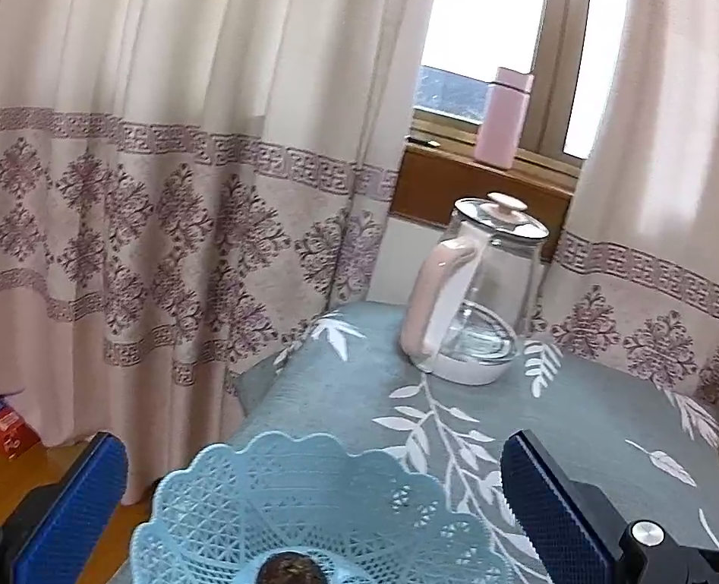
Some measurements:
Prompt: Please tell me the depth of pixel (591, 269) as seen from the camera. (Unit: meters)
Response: About 0.643 metres

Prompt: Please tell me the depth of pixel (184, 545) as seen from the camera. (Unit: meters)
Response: About 0.226 metres

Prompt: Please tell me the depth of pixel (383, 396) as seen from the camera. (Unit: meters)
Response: About 0.460 metres

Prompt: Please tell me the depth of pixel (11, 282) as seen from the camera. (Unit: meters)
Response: About 0.924 metres

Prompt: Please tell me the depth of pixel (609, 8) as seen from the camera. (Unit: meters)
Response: About 0.661 metres

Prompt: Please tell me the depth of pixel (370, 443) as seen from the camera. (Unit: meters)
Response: About 0.389 metres

